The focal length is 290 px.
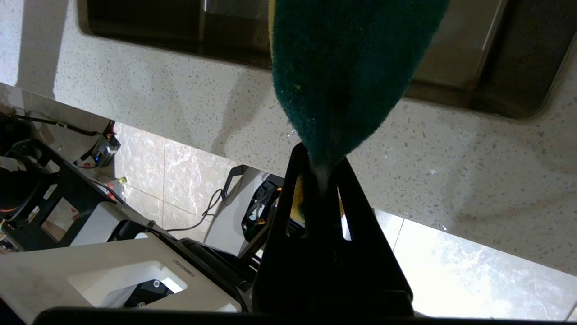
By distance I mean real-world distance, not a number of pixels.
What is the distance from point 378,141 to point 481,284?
1101 millimetres

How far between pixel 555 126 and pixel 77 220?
59.2cm

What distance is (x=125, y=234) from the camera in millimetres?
442

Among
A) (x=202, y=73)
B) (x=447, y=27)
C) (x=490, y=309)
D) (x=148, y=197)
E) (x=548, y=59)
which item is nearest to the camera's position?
(x=548, y=59)

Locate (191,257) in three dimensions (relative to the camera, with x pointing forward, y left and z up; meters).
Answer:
(0.455, 0.155, -0.146)

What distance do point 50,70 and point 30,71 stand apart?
0.169 ft

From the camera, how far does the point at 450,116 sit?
0.744 ft

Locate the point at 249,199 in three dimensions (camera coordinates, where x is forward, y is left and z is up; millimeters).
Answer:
(1084, 149, -133)

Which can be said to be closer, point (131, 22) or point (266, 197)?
point (131, 22)

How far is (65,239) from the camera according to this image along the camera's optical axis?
451mm

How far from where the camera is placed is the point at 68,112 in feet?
5.692

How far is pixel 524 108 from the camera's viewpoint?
22.5 cm

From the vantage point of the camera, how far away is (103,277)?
0.307 m

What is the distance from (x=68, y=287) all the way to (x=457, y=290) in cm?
121.1

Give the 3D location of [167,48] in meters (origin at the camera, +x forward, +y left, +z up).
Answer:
(0.322, 0.137, 0.128)

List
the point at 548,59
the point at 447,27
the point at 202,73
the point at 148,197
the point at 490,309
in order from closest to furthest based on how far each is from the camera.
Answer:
1. the point at 548,59
2. the point at 202,73
3. the point at 447,27
4. the point at 490,309
5. the point at 148,197

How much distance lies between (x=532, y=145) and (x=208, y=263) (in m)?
0.462

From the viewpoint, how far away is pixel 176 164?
4.825 ft

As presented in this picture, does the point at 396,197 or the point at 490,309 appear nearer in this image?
the point at 396,197

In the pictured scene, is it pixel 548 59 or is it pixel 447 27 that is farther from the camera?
pixel 447 27

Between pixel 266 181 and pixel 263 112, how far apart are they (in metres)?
0.777

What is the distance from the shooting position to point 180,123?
0.331 metres

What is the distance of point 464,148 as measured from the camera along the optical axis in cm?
22.6
